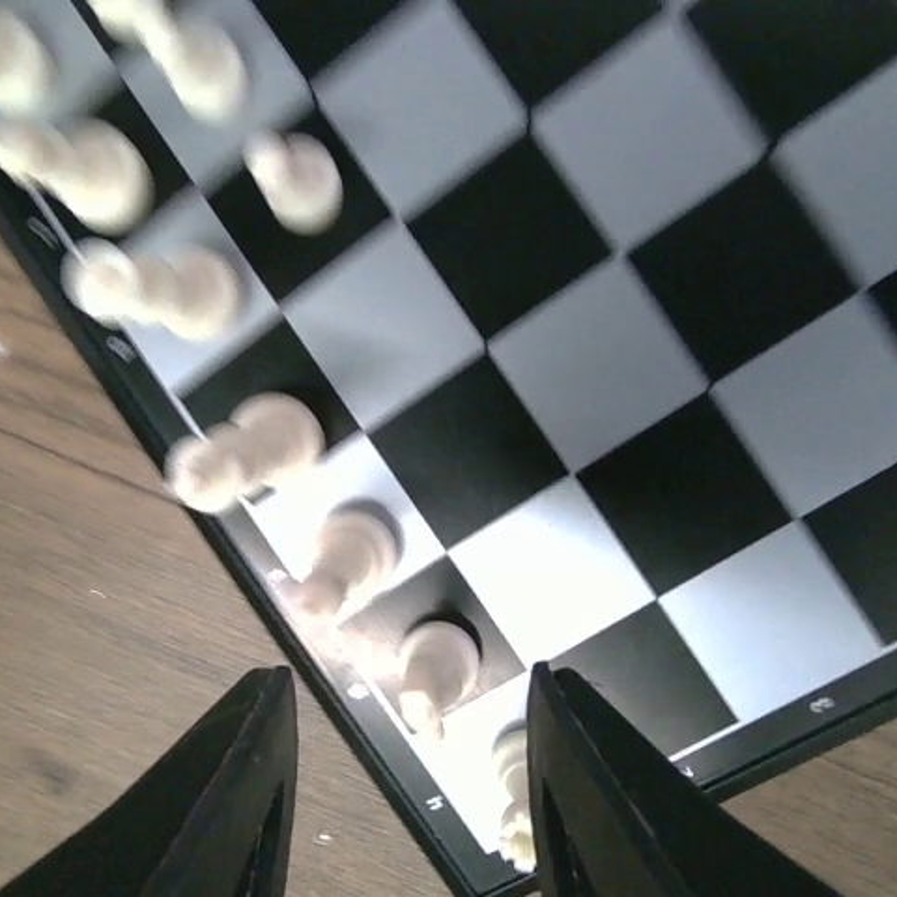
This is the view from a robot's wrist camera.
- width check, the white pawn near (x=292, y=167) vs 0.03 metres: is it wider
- nope
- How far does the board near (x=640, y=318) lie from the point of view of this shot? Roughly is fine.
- 0.14 metres
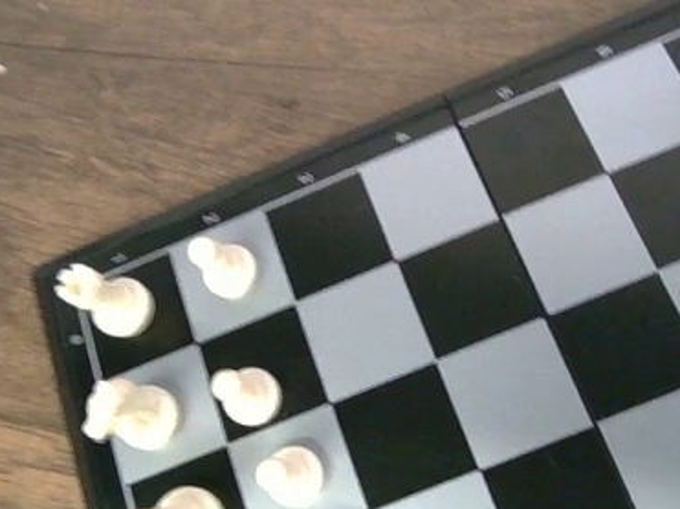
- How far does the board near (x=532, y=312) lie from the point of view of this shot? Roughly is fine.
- 0.20 metres
